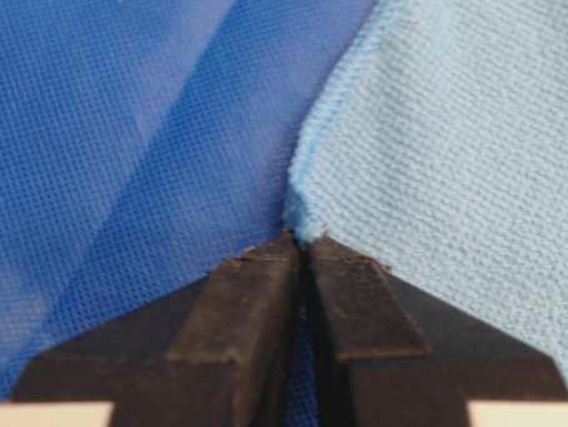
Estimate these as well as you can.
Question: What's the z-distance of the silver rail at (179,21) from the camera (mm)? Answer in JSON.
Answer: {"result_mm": null}

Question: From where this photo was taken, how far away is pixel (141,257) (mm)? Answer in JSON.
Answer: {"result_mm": 155}

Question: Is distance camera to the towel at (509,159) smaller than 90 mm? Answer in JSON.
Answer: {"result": false}

